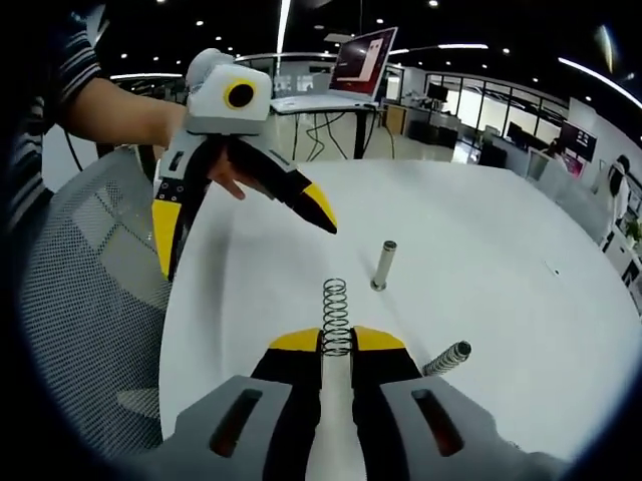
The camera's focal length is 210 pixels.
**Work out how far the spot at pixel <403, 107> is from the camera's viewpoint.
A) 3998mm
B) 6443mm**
A

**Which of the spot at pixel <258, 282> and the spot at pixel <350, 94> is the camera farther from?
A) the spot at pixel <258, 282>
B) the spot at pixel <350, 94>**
B

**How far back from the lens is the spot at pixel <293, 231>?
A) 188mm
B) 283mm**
B

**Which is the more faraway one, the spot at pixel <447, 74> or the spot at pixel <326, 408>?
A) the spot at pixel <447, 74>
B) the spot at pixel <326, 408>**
A

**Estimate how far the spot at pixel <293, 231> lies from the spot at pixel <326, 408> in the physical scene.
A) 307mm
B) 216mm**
B

